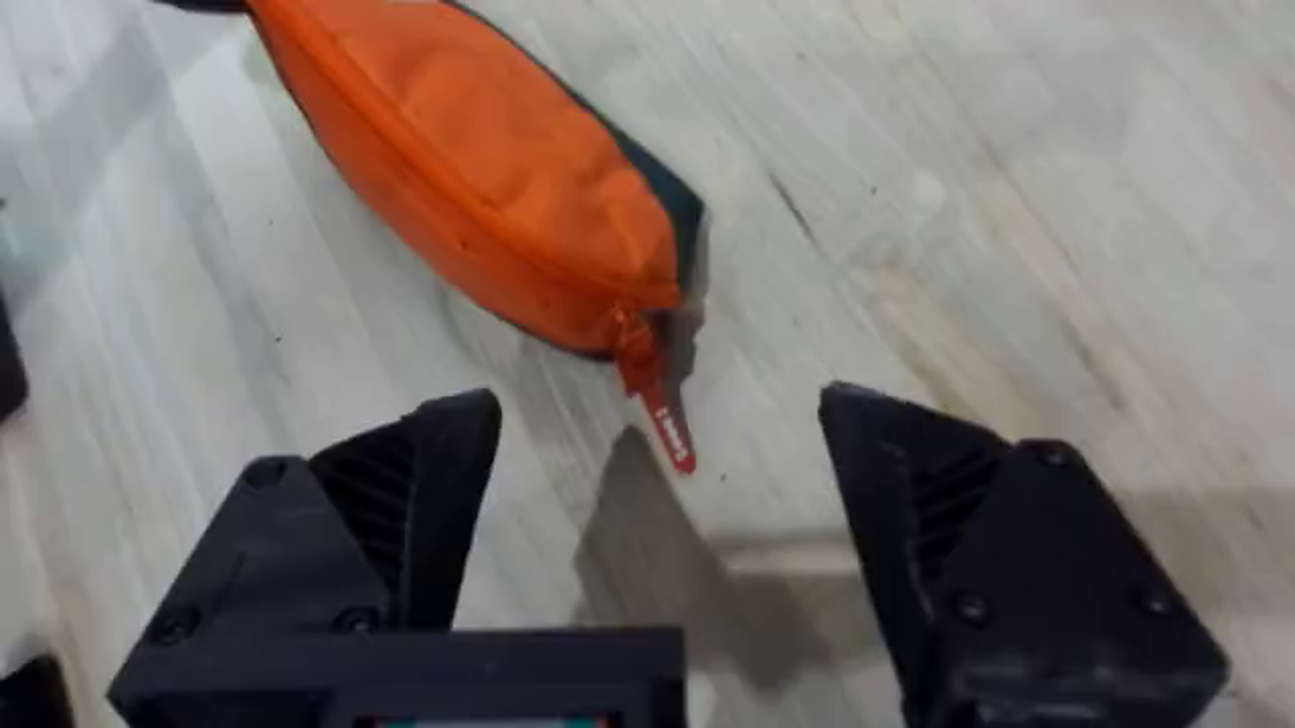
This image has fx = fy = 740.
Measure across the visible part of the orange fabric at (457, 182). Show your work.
Physical size ≈ 7.6 cm
Edges: (403, 237), (556, 84)
Size in pixels = √((556 − 403)² + (237 − 84)²) = 216 px
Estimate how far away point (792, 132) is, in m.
0.278
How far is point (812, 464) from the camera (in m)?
0.260
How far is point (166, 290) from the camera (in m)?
0.373
